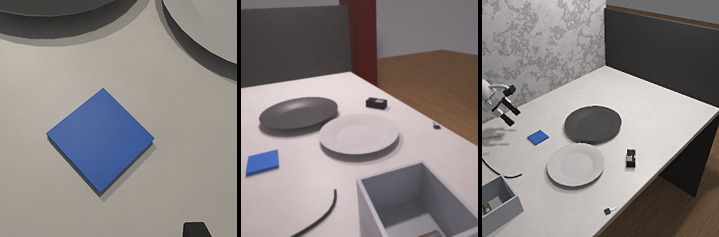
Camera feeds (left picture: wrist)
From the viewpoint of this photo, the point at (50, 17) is 11 inches away.
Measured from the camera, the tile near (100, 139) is 9 inches away.
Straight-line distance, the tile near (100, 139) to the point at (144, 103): 2 inches.
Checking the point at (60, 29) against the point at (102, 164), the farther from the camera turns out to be the point at (60, 29).
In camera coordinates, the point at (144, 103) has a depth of 10 inches.
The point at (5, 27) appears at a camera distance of 10 inches.
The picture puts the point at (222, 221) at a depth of 9 inches.
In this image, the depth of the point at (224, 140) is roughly 10 inches.
